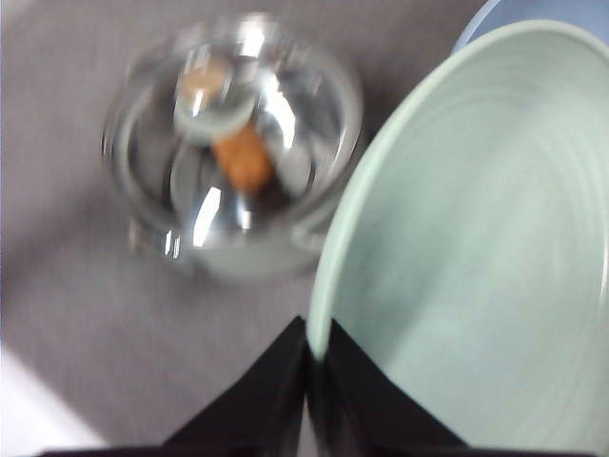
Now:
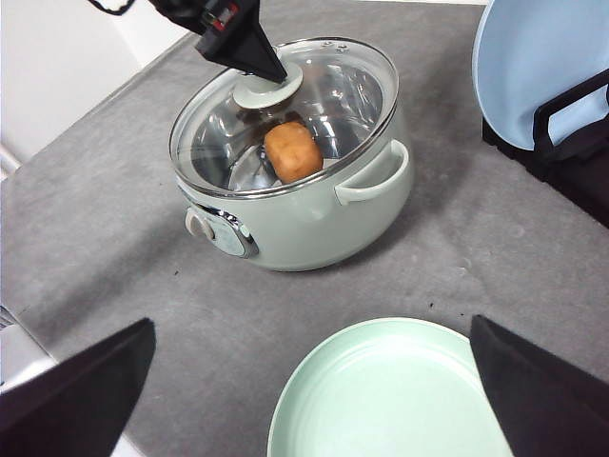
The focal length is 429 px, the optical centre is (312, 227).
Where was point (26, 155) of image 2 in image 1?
out of view
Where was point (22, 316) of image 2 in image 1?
out of view
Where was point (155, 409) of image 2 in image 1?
[112, 413]
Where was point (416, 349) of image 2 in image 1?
hidden
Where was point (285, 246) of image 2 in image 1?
[237, 273]
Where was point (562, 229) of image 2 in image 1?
hidden
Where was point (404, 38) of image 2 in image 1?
out of view
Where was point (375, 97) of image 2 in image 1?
[334, 111]
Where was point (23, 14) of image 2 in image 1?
out of view
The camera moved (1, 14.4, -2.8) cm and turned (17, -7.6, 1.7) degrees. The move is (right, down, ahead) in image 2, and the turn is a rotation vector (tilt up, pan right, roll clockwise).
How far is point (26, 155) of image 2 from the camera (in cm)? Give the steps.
Match in image 1: out of view, so can't triangulate
Estimated depth: about 145.5 cm
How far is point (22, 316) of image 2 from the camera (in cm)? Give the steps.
Match in image 1: out of view, so can't triangulate
Estimated depth: about 55.0 cm
